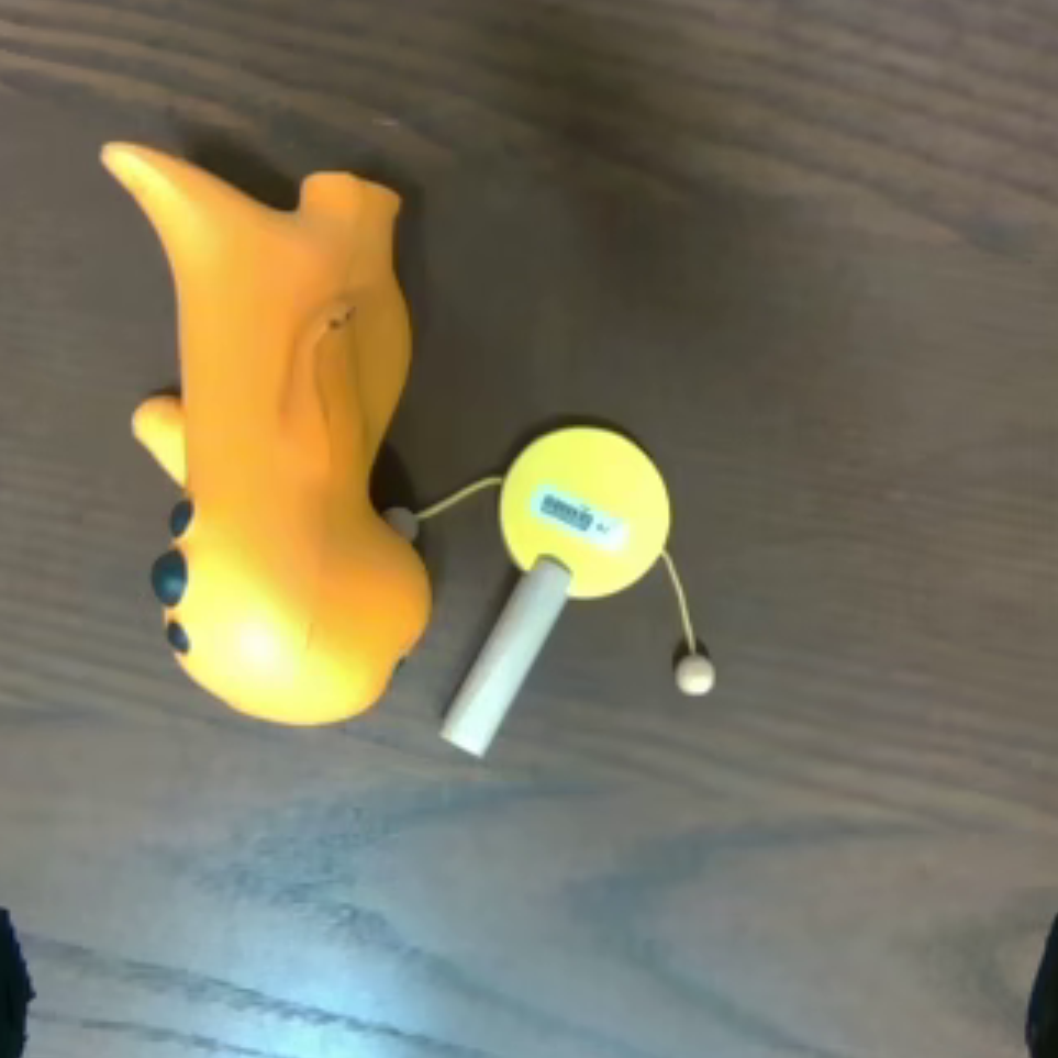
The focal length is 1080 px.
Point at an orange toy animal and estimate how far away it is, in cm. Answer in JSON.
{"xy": [288, 578], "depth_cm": 25.2}
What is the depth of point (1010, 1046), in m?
0.320
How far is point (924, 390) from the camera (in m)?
0.332
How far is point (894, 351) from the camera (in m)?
0.332
